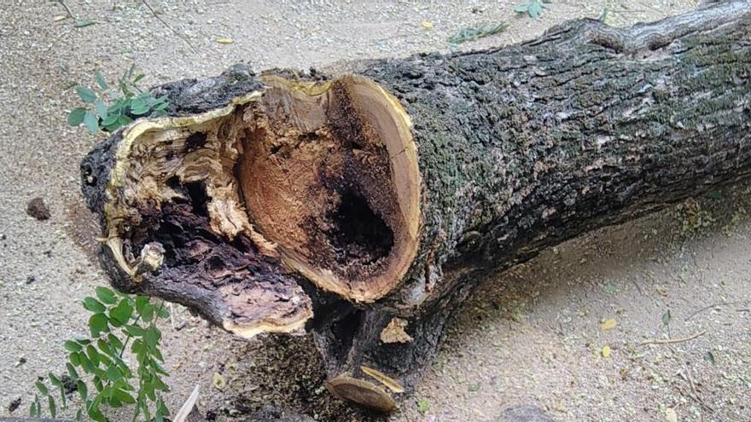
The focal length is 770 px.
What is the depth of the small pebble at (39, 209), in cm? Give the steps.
Edges: (25, 210), (49, 210)
Real size ≈ 6.8 cm
Apparent size = 49 − 25 = 24 px
Depth = focal length × real size / apparent size = 770 × 6.8 / 24 = 218.2 cm
